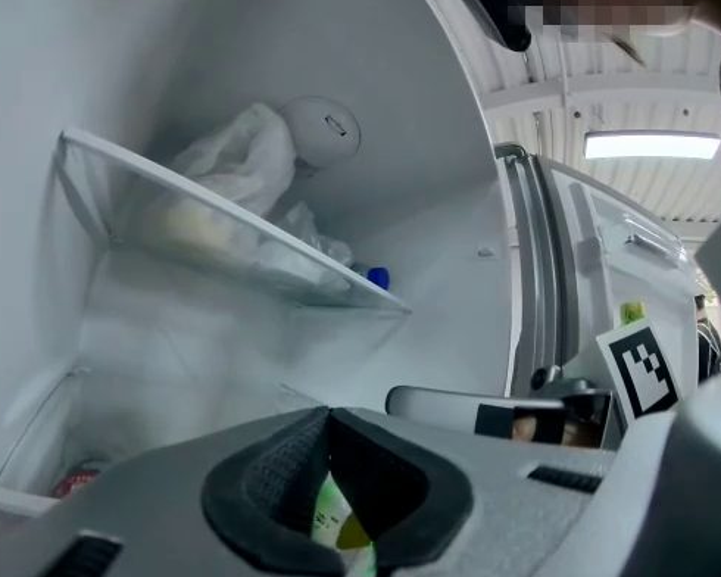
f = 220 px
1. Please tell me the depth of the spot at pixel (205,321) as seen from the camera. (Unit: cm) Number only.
32.1
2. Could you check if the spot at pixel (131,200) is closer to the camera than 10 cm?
No.
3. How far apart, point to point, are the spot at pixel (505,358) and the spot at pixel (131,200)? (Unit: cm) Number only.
50.6
